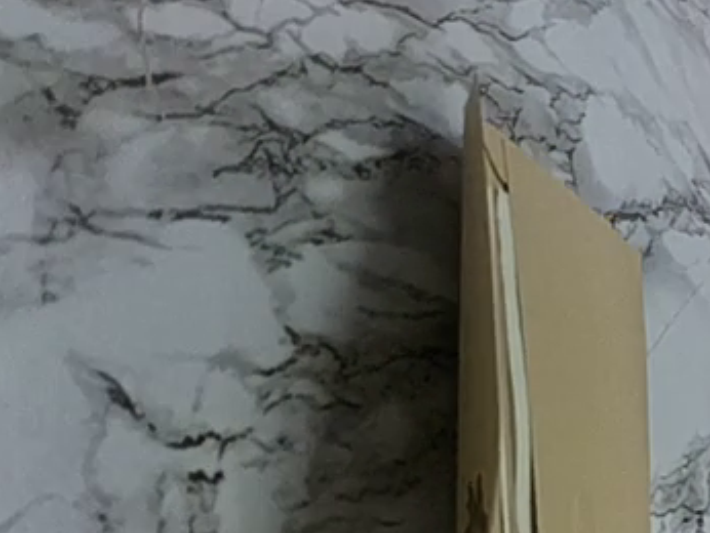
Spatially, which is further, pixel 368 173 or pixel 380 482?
pixel 368 173

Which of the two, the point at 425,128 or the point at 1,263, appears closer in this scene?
the point at 1,263

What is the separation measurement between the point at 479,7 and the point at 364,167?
8.6 cm

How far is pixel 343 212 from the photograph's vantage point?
15.3cm

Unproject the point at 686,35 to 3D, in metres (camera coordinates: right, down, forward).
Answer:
(0.181, -0.137, 0.349)

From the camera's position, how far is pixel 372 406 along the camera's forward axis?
0.144 metres

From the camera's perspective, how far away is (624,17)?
0.950 feet

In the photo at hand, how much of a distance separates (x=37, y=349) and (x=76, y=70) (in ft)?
0.167

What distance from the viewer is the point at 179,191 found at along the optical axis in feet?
0.420

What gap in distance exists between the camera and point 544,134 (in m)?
0.216

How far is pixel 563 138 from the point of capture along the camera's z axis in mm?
223

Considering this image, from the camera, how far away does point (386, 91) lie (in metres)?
0.171

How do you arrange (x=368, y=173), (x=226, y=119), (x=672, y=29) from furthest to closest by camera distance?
(x=672, y=29) → (x=368, y=173) → (x=226, y=119)

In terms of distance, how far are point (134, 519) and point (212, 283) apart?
4.5 cm

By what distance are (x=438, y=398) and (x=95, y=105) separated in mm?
98

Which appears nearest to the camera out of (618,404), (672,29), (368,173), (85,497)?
(85,497)

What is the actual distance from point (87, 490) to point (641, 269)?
0.205 metres

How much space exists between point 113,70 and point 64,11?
1.6 centimetres

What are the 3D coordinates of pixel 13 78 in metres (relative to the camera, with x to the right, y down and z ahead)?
(-0.061, -0.034, 0.111)

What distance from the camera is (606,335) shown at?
0.197 meters

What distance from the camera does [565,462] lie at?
0.161 metres

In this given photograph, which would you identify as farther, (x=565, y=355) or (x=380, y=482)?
(x=565, y=355)

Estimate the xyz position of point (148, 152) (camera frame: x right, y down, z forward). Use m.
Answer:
(-0.039, -0.022, 0.126)
